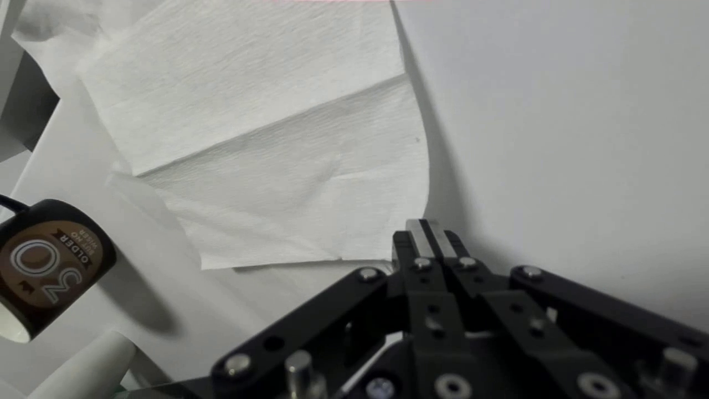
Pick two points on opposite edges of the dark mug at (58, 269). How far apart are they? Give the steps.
True size ~ 10.0 cm
Endpoints: (58, 200), (58, 316)
Size in pixels = 316 - 200 = 116 px
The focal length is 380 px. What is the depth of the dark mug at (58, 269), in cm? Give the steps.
Depth = focal length * true size / size in pixels = 380 * 10.0 / 116 = 32.8 cm
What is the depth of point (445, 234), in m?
0.16
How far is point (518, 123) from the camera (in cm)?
16.9
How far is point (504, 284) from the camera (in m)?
0.12
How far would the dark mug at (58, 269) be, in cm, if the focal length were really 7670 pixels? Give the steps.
Depth = focal length * true size / size in pixels = 7670 * 10.0 / 116 = 661.2 cm
